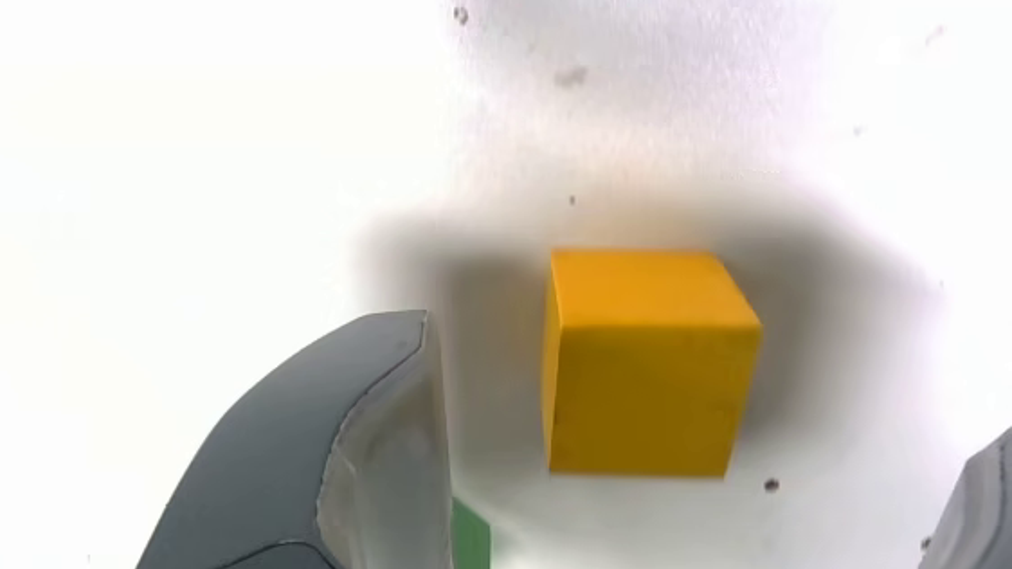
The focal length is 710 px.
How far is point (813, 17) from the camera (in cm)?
14.5
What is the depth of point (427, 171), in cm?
16.9
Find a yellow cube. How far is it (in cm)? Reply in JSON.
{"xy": [652, 373], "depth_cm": 14.8}
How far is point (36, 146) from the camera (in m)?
0.17
